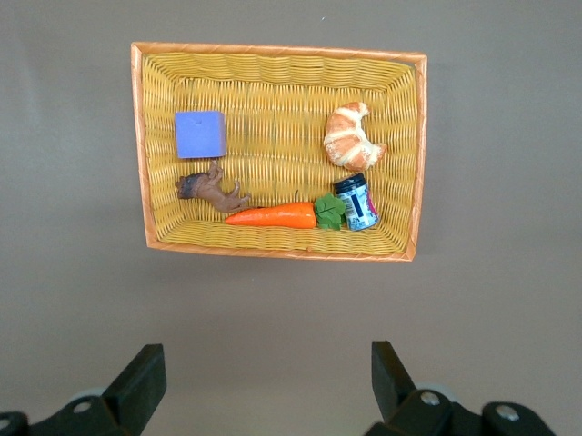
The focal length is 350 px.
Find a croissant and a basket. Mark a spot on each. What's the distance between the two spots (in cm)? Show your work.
Croissant: at (350, 150), depth: about 50.2 cm
Basket: at (275, 94), depth: about 52.8 cm
Difference in the image plane: about 13.9 cm
Depth difference = 52.8 - 50.2 = 2.6 cm
Total distance = sqrt(difference in the image plane^2 + depth difference^2) = sqrt(13.9^2 + 2.6^2) = 14.1 cm
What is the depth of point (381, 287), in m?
0.575
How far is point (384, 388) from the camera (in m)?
0.129
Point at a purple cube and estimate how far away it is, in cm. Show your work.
Pixel: (201, 131)
Edges: (176, 135), (225, 133)
Span in the image = sqrt((225 - 176)^2 + (135 - 133)^2) = 49 px
True span: about 6.7 cm
Distance = focal length * true span / span in the image = 350 * 6.7 / 49 = 47.9 cm
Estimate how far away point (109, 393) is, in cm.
11.4
